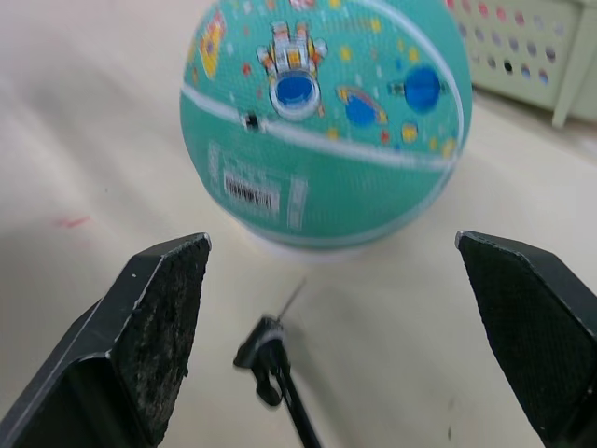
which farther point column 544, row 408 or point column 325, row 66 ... Point column 325, row 66.
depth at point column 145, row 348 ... 6.3 centimeters.
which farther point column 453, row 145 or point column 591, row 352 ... Point column 453, row 145.
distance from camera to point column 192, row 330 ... 8.8 centimeters.
